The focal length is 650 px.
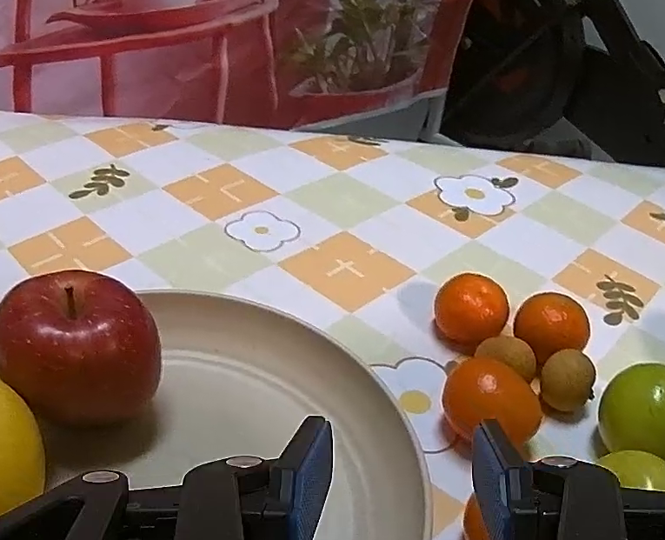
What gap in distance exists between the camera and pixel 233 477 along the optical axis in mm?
103

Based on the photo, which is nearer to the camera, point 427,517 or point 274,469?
point 274,469

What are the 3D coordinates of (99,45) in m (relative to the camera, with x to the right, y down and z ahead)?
(-0.316, -0.297, 0.797)

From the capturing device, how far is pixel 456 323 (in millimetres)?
311

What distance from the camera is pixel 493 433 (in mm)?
134

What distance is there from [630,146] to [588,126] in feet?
0.390

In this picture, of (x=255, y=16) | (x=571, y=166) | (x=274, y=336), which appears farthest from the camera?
(x=255, y=16)

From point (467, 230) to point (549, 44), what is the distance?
3.454 ft

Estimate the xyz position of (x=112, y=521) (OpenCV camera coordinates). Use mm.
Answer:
(-33, 36, 86)

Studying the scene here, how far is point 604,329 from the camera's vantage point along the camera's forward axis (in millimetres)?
339

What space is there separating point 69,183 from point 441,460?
0.300 m

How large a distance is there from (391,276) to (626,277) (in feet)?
0.501

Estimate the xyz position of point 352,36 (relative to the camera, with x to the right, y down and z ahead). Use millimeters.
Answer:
(30, -420, 1122)

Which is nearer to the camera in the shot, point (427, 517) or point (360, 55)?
point (427, 517)

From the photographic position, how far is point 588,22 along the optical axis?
4.129 feet

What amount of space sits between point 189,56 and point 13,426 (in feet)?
2.649

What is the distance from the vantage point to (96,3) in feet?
2.486

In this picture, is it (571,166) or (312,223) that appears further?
(571,166)

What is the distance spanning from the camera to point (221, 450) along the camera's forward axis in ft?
0.820

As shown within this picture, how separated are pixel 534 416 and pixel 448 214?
0.194 metres

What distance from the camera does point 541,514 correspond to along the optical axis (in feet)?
0.326

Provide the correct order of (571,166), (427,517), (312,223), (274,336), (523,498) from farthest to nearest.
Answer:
(571,166)
(312,223)
(274,336)
(427,517)
(523,498)

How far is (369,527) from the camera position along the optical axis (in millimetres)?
224
